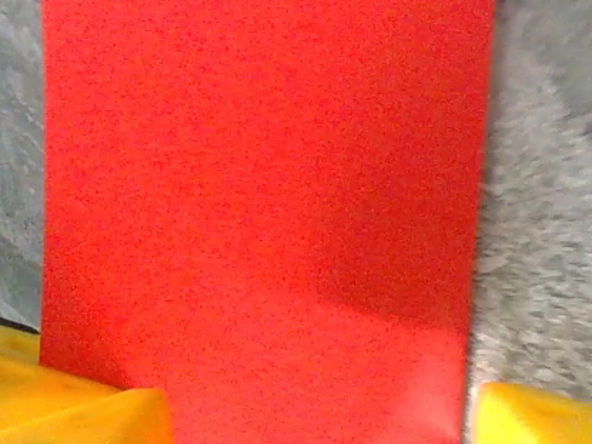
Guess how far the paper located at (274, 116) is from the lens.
About 11.0 centimetres

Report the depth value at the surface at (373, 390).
About 11.2 centimetres

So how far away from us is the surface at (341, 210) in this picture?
About 10.6 centimetres

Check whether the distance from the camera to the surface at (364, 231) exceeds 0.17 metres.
No

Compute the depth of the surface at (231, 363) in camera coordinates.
About 12.9 centimetres

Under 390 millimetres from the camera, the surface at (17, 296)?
Yes

